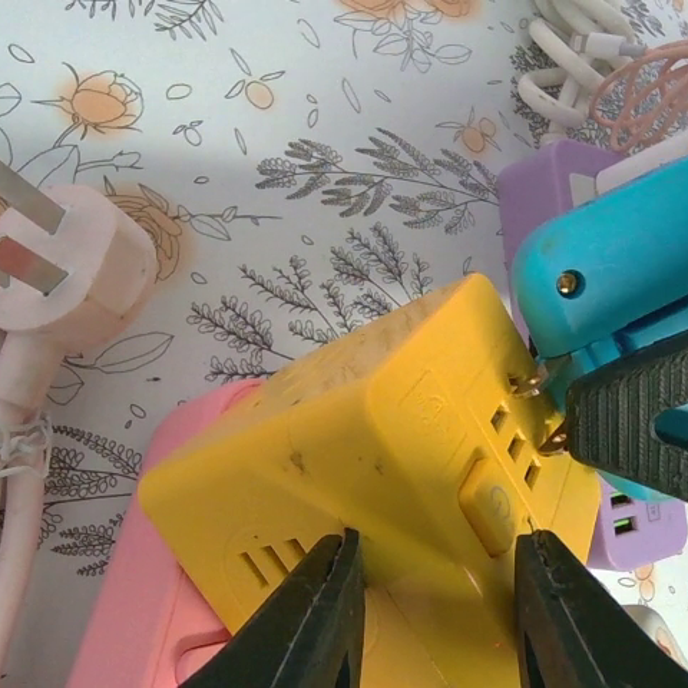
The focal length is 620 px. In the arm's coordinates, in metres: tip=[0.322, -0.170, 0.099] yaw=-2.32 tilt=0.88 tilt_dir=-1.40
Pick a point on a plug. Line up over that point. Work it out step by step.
Plug: at (66, 258)
Where the gripper would land: (437, 566)
Offset right in the picture ≈ -0.050 m
Offset up in the picture ≈ 0.060 m
Picture right, in the arm's axes = (cos(yaw), sin(yaw)) = (cos(-2.32), sin(-2.32)) = (-0.681, -0.732)
Picture up, in the arm's axes = (-sin(yaw), cos(yaw)) = (0.732, -0.681)
Move = offset right × picture right + offset up × picture up = -0.050 × (-0.681, -0.732) + 0.060 × (0.732, -0.681) = (0.078, -0.004) m
Goal = tip + move = (0.322, -0.170) + (0.078, -0.004) = (0.400, -0.174) m
Length of the move = √(0.078² + (-0.004)²) = 0.078 m
Lined up already (within 0.02 m)? 0.078 ≥ 0.02, so no
